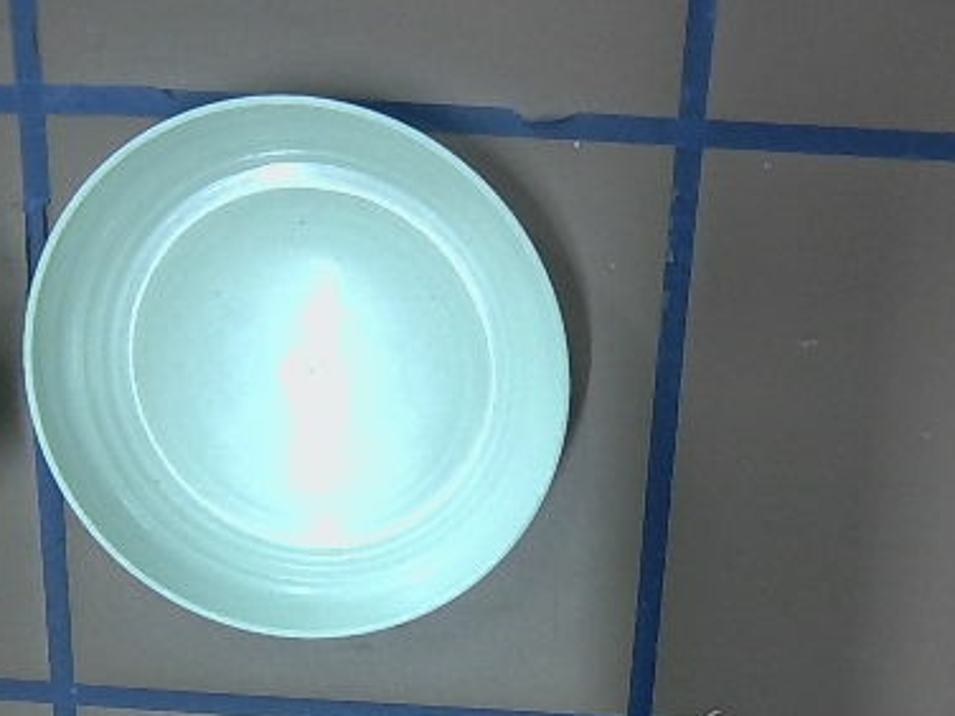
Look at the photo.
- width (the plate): 197 mm.
